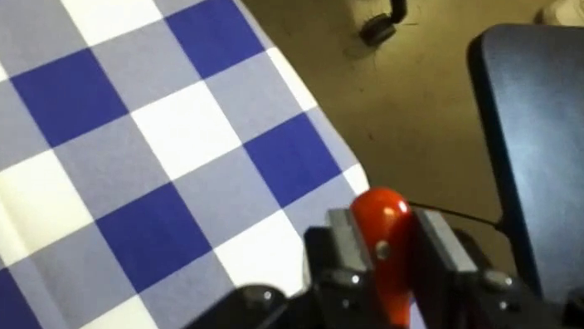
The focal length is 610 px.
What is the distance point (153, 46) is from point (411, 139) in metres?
1.04

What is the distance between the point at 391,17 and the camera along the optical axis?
1.33 m

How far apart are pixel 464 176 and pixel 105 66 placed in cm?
112.4

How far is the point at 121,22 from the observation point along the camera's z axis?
327 millimetres

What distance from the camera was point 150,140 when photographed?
314 mm

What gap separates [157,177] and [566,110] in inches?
9.74

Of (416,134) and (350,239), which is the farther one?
(416,134)

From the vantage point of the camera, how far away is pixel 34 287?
27.2 cm

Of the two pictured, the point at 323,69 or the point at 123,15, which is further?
the point at 323,69

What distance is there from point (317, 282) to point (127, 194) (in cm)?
19.6

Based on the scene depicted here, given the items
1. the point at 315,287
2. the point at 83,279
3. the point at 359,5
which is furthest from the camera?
the point at 359,5

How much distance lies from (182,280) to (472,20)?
1354 mm

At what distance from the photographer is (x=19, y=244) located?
0.28 metres

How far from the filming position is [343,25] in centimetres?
133.1

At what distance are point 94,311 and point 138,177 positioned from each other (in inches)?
2.73

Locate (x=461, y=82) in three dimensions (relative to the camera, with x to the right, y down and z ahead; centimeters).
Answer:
(38.8, -18.7, 142.2)

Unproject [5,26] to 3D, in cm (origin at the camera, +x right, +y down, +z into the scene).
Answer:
(-14.5, -7.0, 30.4)

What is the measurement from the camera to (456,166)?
4.387ft

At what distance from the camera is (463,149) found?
53.58 inches

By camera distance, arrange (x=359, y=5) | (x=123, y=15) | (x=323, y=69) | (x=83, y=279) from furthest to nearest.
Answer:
(x=359, y=5) → (x=323, y=69) → (x=123, y=15) → (x=83, y=279)

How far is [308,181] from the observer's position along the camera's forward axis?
1.111 ft

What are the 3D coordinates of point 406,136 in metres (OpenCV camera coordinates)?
(0.242, -0.059, 1.311)

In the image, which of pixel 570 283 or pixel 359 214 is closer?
pixel 359 214
